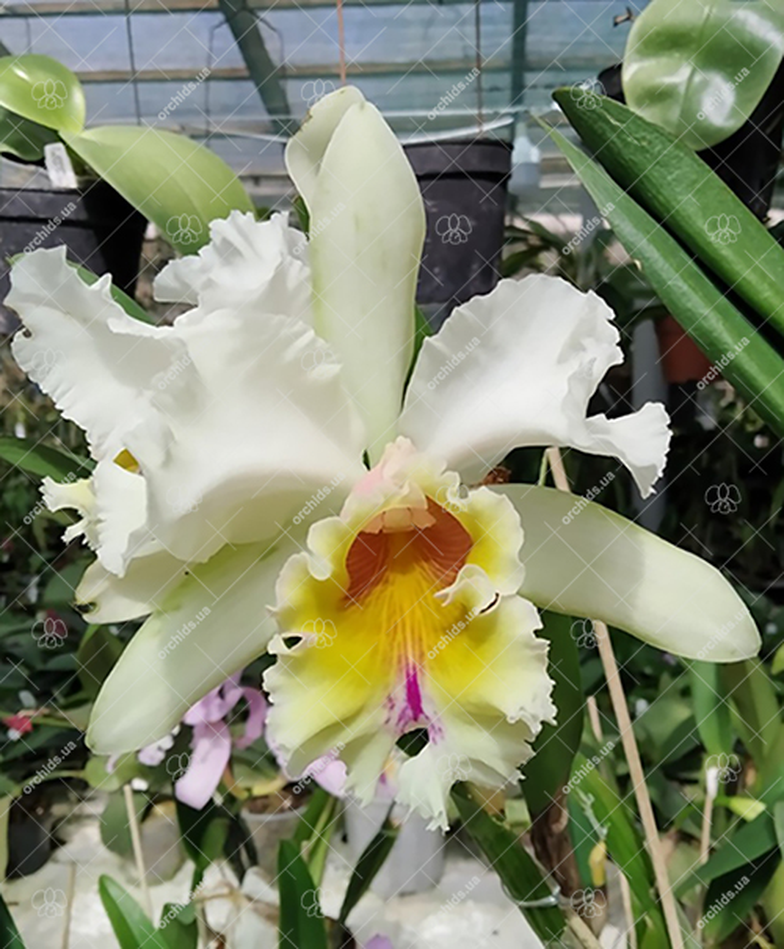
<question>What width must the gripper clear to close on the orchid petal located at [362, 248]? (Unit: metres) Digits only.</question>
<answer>0.023</answer>
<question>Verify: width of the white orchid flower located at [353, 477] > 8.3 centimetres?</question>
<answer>yes</answer>
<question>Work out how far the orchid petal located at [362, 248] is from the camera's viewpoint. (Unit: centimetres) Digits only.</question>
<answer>27.5</answer>
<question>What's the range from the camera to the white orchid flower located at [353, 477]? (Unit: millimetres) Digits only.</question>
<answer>275</answer>
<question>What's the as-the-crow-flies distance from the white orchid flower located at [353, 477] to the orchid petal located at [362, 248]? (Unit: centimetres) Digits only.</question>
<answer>4.8</answer>
